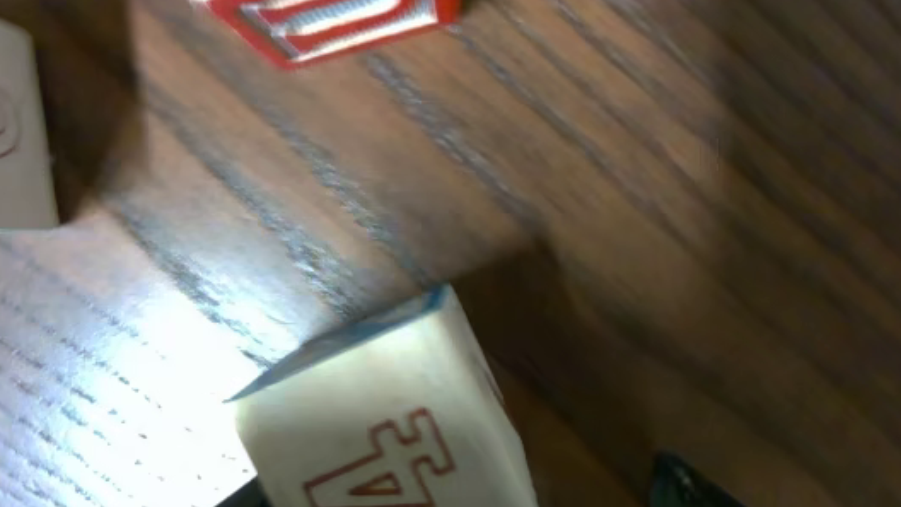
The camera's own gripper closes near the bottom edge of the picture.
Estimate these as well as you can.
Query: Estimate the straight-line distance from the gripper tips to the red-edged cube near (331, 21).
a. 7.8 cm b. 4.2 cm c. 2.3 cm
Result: a. 7.8 cm
